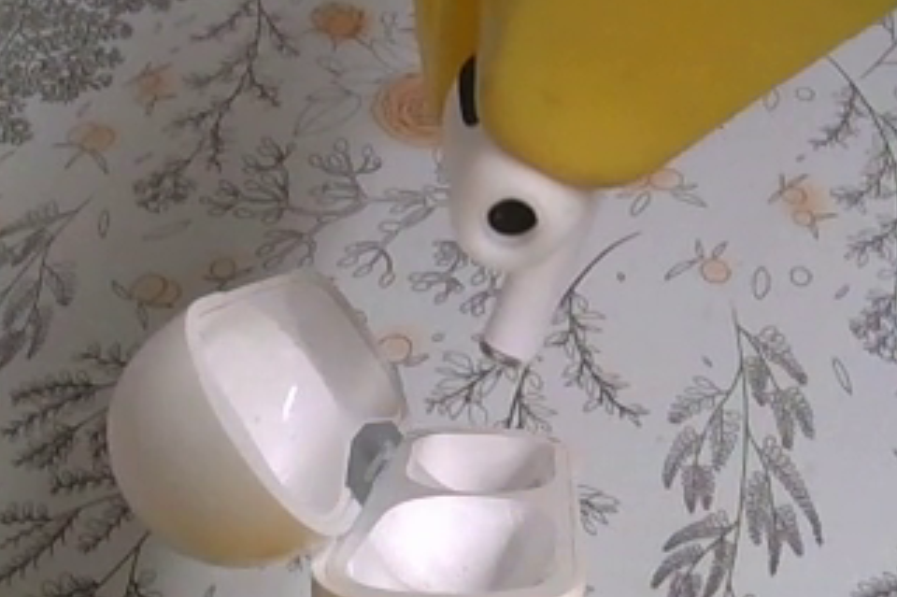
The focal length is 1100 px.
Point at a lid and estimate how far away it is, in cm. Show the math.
Pixel: (253, 419)
Edge pixels: (200, 301), (310, 544)
Apparent span = √((310 - 200)² + (544 - 301)²) = 267 px
Real span ≈ 2.0 cm
Distance = focal length × real span / apparent span = 1100 × 2.0 / 267 = 8.2 cm
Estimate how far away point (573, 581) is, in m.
0.080
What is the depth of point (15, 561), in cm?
24.1
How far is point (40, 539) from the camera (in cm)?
24.5
